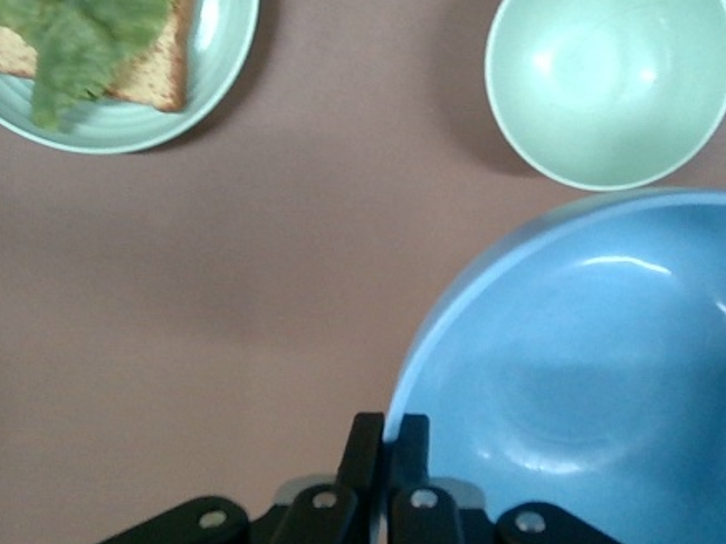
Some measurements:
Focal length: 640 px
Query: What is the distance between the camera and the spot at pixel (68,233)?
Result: Looks like 17.2 inches.
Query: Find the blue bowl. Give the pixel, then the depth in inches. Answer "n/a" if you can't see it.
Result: (675,389), 7.4 inches
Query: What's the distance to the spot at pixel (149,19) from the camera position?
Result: 14.3 inches from the camera.
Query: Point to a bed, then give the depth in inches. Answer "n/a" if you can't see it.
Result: n/a
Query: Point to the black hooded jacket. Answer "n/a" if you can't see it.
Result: n/a
